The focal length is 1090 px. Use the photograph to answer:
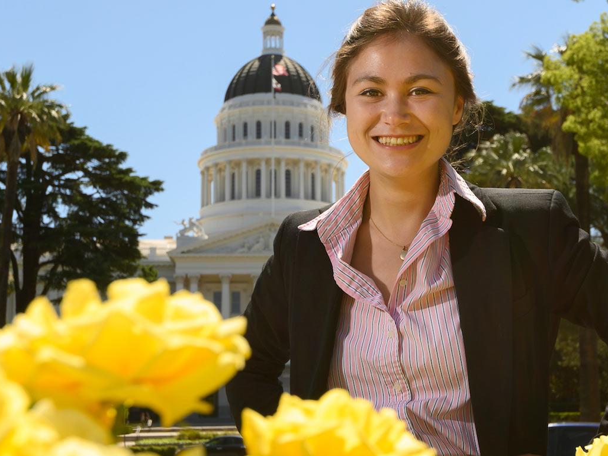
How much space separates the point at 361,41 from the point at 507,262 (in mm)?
670

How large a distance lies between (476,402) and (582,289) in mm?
355

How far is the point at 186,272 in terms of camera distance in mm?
70776

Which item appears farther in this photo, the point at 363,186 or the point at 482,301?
the point at 363,186

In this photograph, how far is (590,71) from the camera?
1862cm

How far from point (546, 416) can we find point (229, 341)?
1729 mm

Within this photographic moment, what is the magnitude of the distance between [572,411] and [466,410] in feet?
141

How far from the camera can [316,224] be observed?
259cm

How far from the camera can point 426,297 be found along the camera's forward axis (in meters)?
2.34

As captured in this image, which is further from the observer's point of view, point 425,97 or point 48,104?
point 48,104

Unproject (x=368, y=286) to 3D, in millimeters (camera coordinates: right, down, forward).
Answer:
(142, 128, 2392)

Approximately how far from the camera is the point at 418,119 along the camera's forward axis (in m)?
2.49

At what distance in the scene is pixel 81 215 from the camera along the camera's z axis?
4329 cm

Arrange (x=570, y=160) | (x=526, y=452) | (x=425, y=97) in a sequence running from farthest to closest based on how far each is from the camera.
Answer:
(x=570, y=160) > (x=425, y=97) > (x=526, y=452)

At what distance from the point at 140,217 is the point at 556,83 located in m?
27.1

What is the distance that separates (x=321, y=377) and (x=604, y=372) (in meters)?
38.3

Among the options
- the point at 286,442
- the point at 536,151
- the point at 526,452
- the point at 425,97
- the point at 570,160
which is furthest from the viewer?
the point at 536,151

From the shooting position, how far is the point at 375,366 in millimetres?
2319

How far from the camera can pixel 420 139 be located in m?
2.50

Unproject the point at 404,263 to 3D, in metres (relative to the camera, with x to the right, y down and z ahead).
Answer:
(0.22, 0.08, 2.39)

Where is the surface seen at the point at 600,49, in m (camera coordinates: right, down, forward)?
(5.07, -3.06, 18.39)

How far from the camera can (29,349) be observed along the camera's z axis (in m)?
0.62
